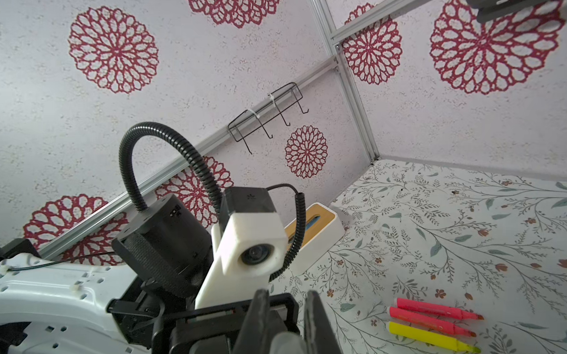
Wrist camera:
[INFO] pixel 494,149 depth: 531mm
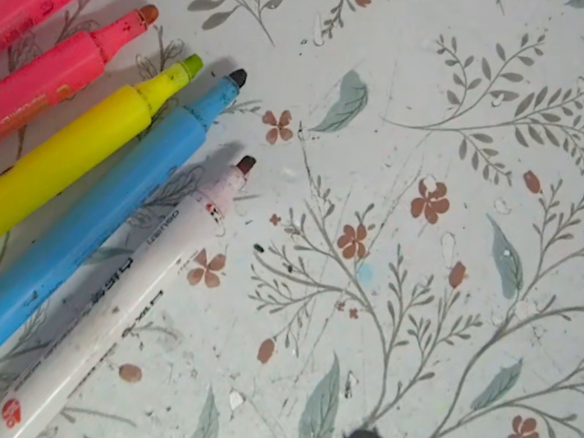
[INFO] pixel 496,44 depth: 245mm
